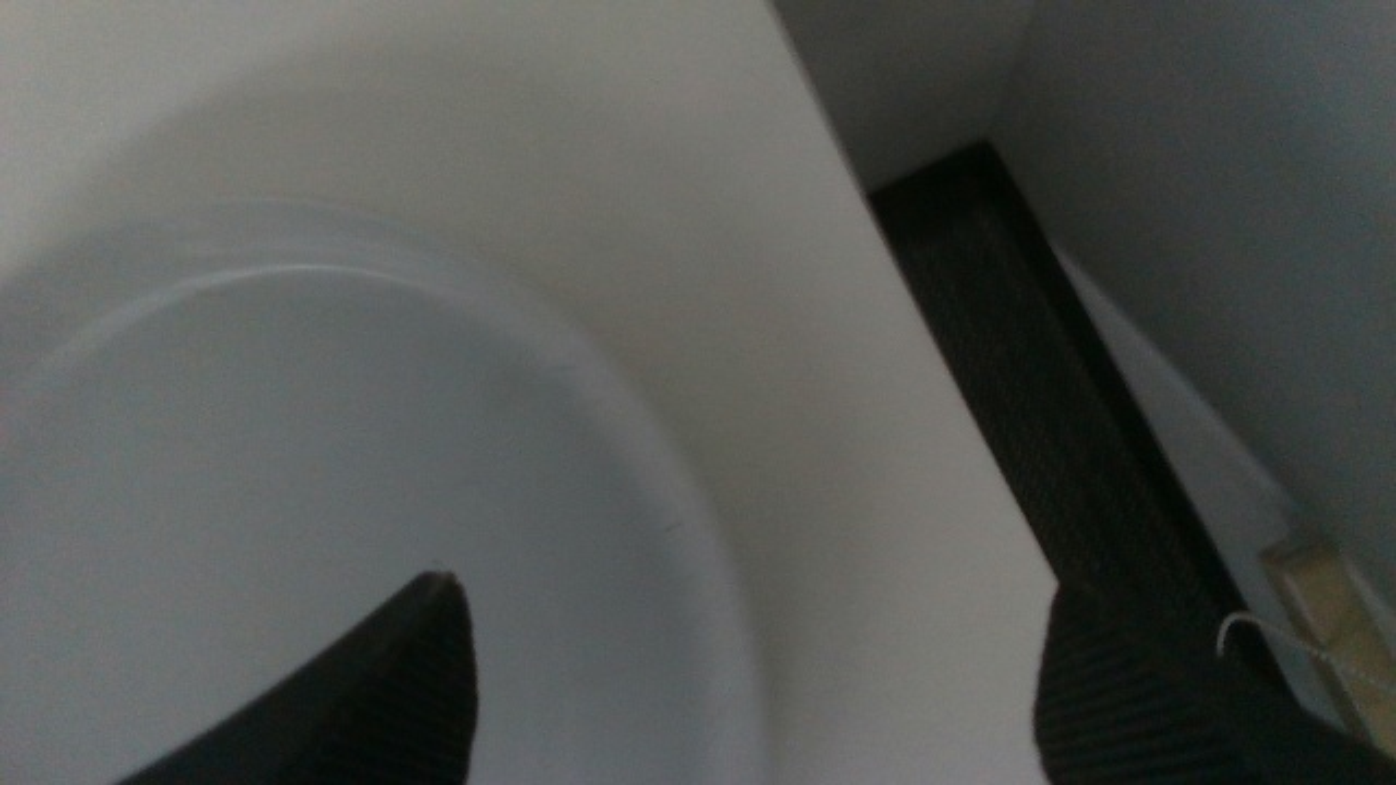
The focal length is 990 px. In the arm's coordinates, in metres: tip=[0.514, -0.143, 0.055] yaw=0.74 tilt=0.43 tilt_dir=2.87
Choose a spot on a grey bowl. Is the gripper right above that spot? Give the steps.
Grey bowl: at (328, 502)
Going straight down, the gripper lands at: (810, 574)
Error right in the image ≈ -0.091 m
Error up in the image ≈ 0.010 m
Image right, in the arm's axes = (cos(yaw), sin(yaw)) = (cos(0.74), sin(0.74)) = (0.738, 0.674)
Image up, in the arm's axes = (-sin(yaw), cos(yaw)) = (-0.674, 0.738)
Move = error right · image right + error up · image up = -0.091 · (0.738, 0.674) + 0.010 · (-0.674, 0.738) = (-0.074, -0.054) m
Target = tip + move = (0.514, -0.143) + (-0.074, -0.054) = (0.440, -0.197) m
Distance to move = √((-0.074)² + (-0.054)²) = 0.092 m
Lined up (within 0.02 m)? 0.092 ≥ 0.02, so no
